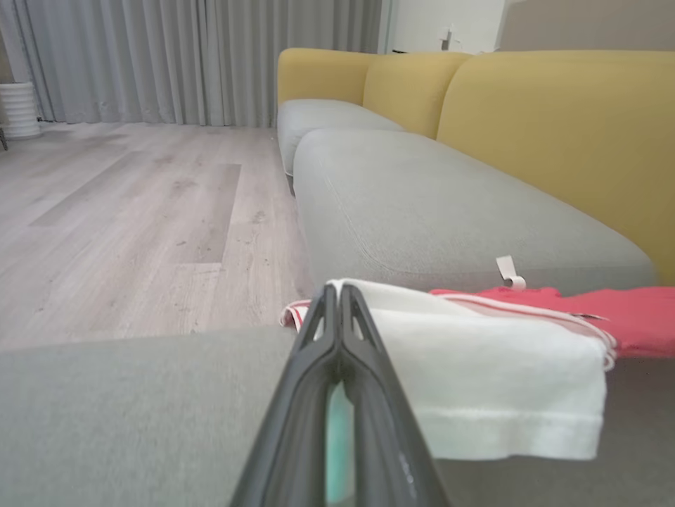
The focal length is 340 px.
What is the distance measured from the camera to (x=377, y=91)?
2184 millimetres

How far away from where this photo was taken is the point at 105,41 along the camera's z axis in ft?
9.145

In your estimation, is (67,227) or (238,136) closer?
(67,227)

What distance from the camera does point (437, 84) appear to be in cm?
147.8

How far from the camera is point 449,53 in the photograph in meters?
1.523

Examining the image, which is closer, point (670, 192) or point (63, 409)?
point (63, 409)

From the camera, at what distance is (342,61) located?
94.13 inches

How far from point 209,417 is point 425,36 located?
8.604 ft

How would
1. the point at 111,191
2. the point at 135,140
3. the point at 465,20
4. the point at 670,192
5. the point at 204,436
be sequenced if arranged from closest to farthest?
the point at 204,436
the point at 670,192
the point at 111,191
the point at 465,20
the point at 135,140

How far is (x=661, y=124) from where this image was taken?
24.78 inches

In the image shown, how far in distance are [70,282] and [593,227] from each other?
4.156ft

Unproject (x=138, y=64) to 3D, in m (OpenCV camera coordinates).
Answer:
(-1.678, -1.598, 2.897)

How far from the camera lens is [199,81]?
119.85 inches

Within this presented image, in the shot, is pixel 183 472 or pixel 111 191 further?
pixel 111 191

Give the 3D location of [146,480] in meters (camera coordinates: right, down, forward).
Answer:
(-0.104, 0.124, 0.177)

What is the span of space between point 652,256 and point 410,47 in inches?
92.96

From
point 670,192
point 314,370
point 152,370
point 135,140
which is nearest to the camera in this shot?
point 314,370

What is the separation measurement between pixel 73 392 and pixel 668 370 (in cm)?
46.5

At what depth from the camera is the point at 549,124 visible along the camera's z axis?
2.941 feet

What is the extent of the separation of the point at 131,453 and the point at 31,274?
1.081 m

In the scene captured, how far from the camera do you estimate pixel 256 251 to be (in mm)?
1178

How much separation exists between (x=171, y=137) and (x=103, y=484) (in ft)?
9.446

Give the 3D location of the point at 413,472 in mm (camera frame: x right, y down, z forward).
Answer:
(12, 35, 54)
